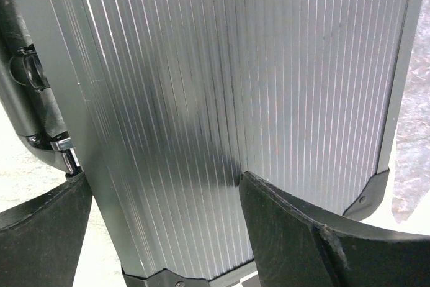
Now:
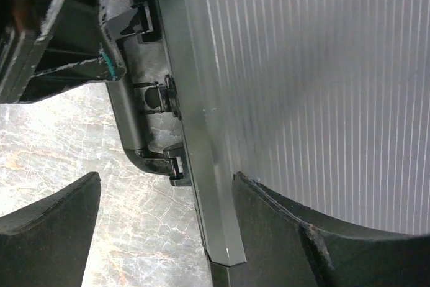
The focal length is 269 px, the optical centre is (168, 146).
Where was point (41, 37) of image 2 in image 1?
out of view
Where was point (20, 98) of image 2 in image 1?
out of view
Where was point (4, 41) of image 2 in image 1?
out of view
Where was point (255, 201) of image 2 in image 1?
on the gripper
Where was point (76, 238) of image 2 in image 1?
on the gripper
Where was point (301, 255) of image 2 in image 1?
on the gripper
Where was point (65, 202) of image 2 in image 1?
on the gripper
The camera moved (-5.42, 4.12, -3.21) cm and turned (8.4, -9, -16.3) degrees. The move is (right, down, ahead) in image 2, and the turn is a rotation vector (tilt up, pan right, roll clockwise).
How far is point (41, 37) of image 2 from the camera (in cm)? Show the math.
Match in image 1: out of view, so can't triangulate
Estimated depth ≈ 10.3 cm
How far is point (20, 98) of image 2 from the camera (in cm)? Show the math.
Match in image 1: out of view, so can't triangulate
Estimated depth ≈ 13.6 cm
